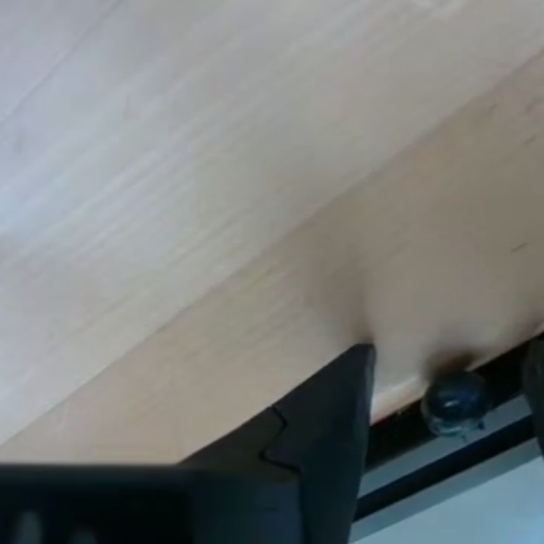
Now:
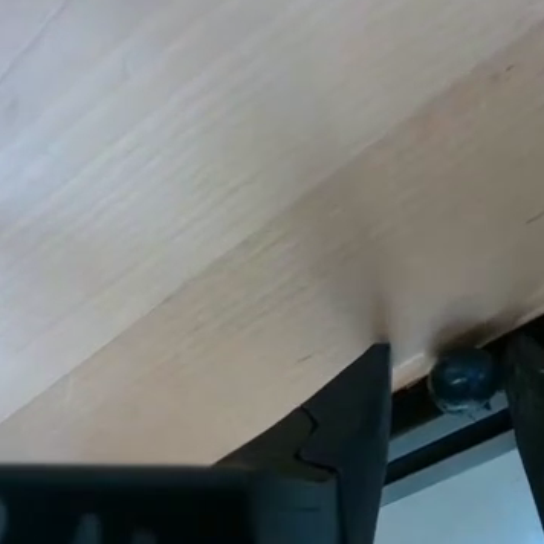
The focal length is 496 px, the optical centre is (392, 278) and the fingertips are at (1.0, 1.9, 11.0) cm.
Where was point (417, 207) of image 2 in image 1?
[410, 235]
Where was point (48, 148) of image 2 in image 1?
[51, 181]
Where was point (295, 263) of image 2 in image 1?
[290, 291]
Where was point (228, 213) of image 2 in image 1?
[225, 243]
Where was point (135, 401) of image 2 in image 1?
[128, 428]
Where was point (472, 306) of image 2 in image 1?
[464, 331]
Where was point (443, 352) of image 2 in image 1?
[437, 375]
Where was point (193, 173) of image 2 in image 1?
[191, 205]
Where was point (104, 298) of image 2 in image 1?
[101, 326]
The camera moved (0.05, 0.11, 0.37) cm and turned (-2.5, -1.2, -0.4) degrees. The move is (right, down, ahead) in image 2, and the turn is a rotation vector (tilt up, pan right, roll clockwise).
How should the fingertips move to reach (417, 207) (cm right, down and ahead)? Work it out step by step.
Same point in image 1: (410, 235)
Lens distortion: small
Corrected for the turn = (410, 235) rotated by (2.5, 1.2, 0.4) degrees = (421, 213)
Shift in y = 213 - 207 = 6 px, too small to triangulate
Depth ~ 9.4 cm
Right of the camera = (x - centre x) * depth / focal length = (417 - 392) * 9.4 / 496 = 0.5 cm
Down from the camera = (y - centre y) * depth / focal length = (207 - 278) * 9.4 / 496 = -1.3 cm
Offset = (right, down, depth) - fingertips = (0.5, -1.3, 9.4) - (1.0, 1.9, 11.0) = (-0.5, -3.2, -1.6) cm
Would the fingertips close on that exact spot? no
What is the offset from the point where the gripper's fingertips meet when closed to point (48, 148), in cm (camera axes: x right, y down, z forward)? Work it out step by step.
Same point in image 1: (51, 181)
Lens distortion: small
Corrected for the turn = (51, 181) rotated by (2.5, 1.2, 0.4) degrees = (64, 158)
Shift in x = 64 - 48 = 16 px
Pixels from centre = 64 - 392 = -328 px
Depth = (focal length * move right - pixels from centre * move ahead) / shift = (496 * 0.05 - (-328) * 0.37) / 16 = (24.8 - (-121.36)) / 16 = 146.16 / 16 = 9.1 cm
Right of the camera = (x - centre x) * depth / focal length = (48 - 392) * 9.1 / 496 = -6.3 cm
Down from the camera = (y - centre y) * depth / focal length = (148 - 278) * 9.1 / 496 = -2.4 cm
Offset = (right, down, depth) - fingertips = (-6.3, -2.4, 9.1) - (1.0, 1.9, 11.0) = (-7.3, -4.3, -1.9) cm
Would the fingertips close on that exact spot? no
